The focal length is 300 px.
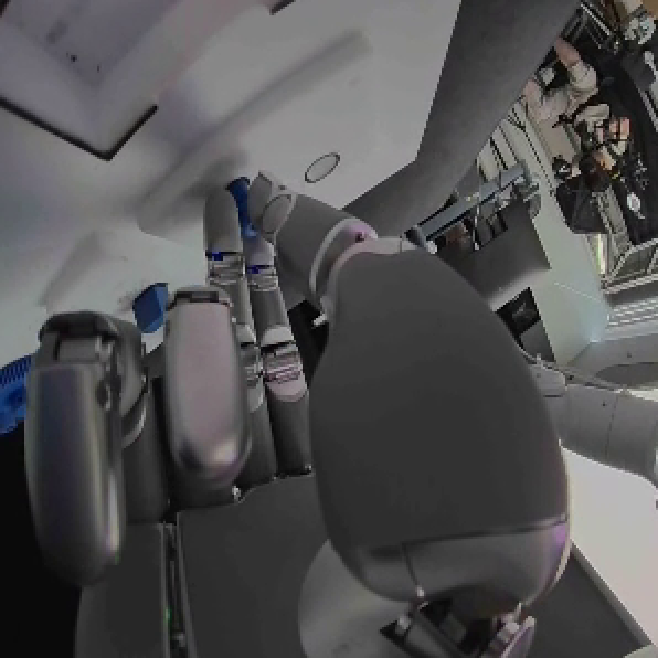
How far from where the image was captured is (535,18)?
0.406 feet

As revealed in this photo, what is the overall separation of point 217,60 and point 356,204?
0.737 ft

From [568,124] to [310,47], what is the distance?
324.0cm

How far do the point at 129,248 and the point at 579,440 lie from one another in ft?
1.817

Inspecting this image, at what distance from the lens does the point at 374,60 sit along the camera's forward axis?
0.102m

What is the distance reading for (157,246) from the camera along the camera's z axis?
0.130m

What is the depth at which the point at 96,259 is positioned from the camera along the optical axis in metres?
0.107

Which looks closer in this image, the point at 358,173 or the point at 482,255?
the point at 358,173

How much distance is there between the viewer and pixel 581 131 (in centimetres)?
181.9

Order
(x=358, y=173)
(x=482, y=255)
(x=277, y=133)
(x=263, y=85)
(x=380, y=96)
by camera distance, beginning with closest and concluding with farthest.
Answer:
1. (x=263, y=85)
2. (x=277, y=133)
3. (x=380, y=96)
4. (x=358, y=173)
5. (x=482, y=255)

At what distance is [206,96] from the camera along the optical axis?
0.079 metres

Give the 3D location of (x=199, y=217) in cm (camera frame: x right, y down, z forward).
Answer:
(-6.3, -4.2, 13.1)

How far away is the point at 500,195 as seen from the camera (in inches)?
50.68

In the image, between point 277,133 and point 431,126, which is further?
point 431,126

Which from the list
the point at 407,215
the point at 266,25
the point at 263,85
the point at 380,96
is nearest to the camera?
the point at 266,25

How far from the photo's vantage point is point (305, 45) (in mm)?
81

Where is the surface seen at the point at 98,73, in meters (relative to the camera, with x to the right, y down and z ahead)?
(-0.045, -0.038, 0.038)

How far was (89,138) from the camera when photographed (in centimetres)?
4.7

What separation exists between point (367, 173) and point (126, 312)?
0.611ft

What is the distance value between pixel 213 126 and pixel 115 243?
6.2 centimetres

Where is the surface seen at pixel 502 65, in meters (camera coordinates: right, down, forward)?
(0.132, -0.156, 0.164)

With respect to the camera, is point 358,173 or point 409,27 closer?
point 409,27

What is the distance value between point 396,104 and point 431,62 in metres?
0.028
